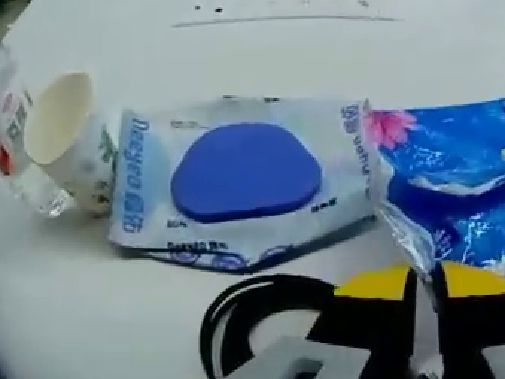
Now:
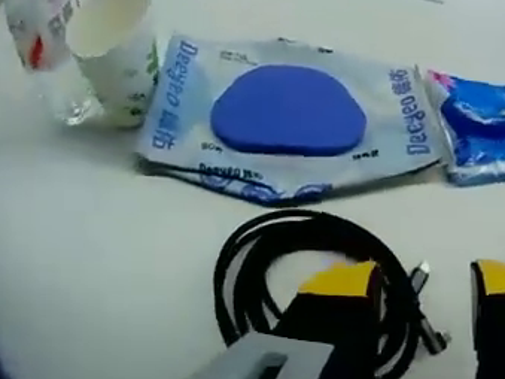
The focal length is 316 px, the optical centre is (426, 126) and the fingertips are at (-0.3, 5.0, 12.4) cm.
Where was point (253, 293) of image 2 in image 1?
[239, 357]
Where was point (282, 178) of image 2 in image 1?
[246, 244]
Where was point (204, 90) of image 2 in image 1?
[162, 165]
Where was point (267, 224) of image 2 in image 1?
[239, 293]
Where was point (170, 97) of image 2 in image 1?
[131, 179]
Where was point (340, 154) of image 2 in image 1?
[299, 209]
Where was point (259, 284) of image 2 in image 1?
[244, 349]
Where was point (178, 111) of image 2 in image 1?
[140, 192]
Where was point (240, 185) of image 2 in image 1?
[209, 258]
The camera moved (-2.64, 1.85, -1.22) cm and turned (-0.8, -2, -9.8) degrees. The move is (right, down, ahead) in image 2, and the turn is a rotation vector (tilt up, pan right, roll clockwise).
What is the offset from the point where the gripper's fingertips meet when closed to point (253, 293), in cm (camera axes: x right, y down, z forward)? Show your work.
In image 1: (239, 357)
Lens distortion: too large to triangulate
Estimated depth: about 13.0 cm
Right of the camera: about -9.1 cm
Down from the camera: about 8.7 cm
Offset = (right, down, depth) - fingertips = (-9.1, 8.7, 13.0) - (-0.3, 5.0, 12.4) = (-8.8, 3.7, 0.6) cm
Between the fingers? no
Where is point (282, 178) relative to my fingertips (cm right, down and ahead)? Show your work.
In image 1: (246, 244)
Lens distortion: too large to triangulate
Estimated depth: about 17.8 cm
Right of the camera: about -8.9 cm
Down from the camera: about 3.2 cm
Offset = (right, down, depth) - fingertips = (-8.9, 3.2, 17.8) - (-0.3, 5.0, 12.4) = (-8.6, -1.8, 5.4) cm
Between the fingers? no
